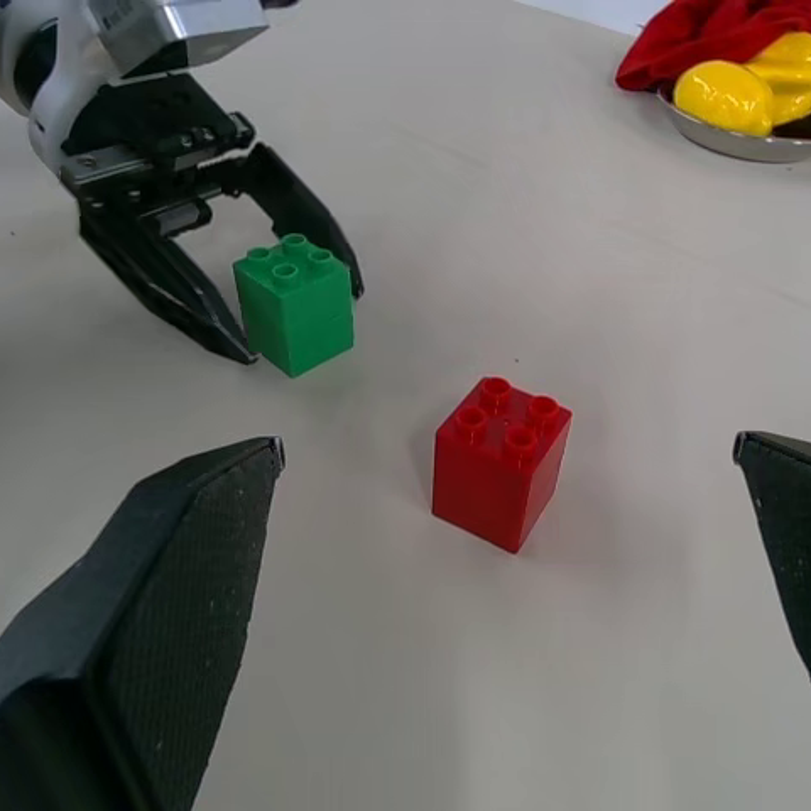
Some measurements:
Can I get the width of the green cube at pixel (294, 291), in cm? 4.2 cm
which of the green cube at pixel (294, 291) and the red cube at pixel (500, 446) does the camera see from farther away The green cube
